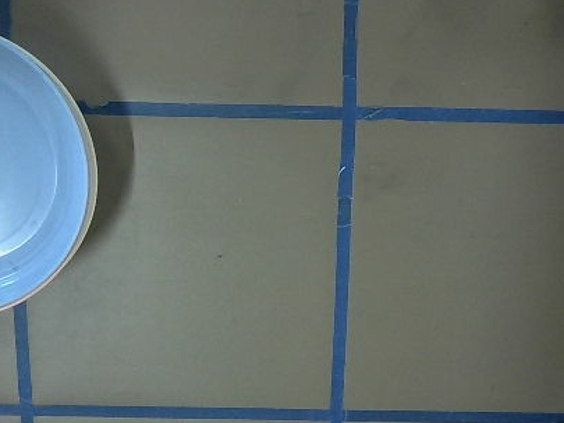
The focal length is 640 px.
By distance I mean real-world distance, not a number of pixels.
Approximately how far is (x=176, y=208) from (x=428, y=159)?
192 mm

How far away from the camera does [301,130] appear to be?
47.3cm

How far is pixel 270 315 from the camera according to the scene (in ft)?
1.65

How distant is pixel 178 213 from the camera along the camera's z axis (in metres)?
0.49

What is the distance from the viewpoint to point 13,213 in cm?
48.2

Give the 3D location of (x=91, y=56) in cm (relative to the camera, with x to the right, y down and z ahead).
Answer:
(-13.7, -11.2, 46.7)

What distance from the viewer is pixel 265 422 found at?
52.0 cm

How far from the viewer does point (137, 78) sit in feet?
1.54

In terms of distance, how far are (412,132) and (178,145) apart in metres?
0.17

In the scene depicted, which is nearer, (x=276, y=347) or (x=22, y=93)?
(x=22, y=93)

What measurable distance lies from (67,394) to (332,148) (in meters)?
0.29

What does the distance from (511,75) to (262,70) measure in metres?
0.18

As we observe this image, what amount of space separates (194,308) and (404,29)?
0.26 metres

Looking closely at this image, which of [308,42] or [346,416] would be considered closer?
[308,42]

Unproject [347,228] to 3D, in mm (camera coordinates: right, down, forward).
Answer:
(50, 13, 486)

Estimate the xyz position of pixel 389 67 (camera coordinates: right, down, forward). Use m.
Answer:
(0.078, -0.104, 0.462)

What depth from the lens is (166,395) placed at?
51.8cm

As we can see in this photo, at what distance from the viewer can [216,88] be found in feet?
1.54

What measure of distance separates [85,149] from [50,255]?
82 millimetres

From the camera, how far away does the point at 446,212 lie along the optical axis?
1.575ft
